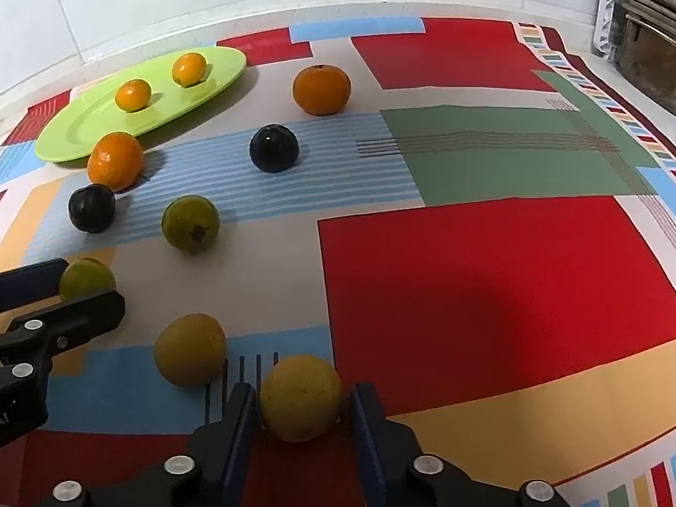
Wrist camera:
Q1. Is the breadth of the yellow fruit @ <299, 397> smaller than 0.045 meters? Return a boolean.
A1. true

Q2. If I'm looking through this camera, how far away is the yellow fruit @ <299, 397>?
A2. Approximately 10.5 centimeters.

